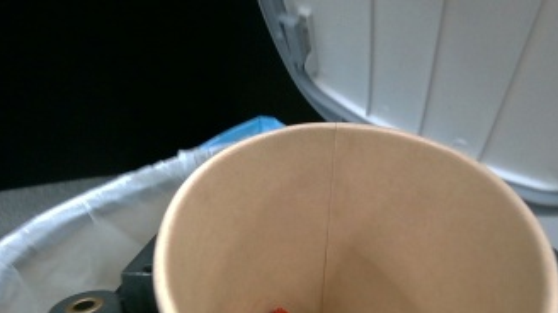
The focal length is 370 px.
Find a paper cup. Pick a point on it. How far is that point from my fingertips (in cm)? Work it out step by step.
Where the fingertips would meet: at (330, 225), depth ≈ 11.2 cm
Paper cup: at (351, 254), depth ≈ 13.2 cm
Forward = object depth - fingertip depth = 13.2 - 11.2 = 2.0 cm
Right of the fingertips ≈ 0.9 cm
Down from the fingertips ≈ 1.1 cm
Distance = sqrt(forward^2 + right^2 + down^2) = sqrt(2.0^2 + 0.9^2 + 1.1^2) = 2.5 cm
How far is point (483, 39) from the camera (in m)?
0.138
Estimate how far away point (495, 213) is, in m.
0.082
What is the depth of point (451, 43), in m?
0.148
